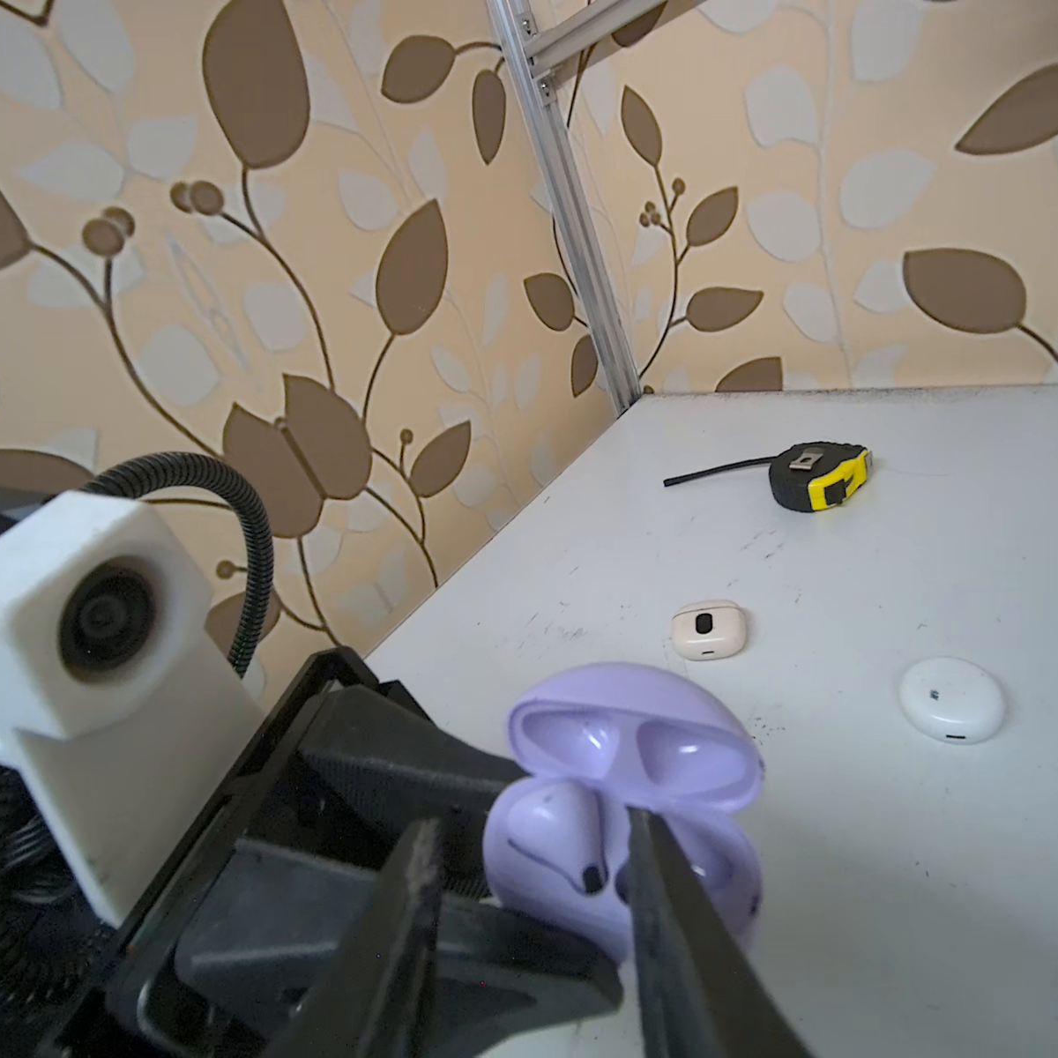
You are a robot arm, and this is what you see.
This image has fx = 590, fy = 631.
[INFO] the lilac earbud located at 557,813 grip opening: 16 millimeters
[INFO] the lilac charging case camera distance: 108 millimeters
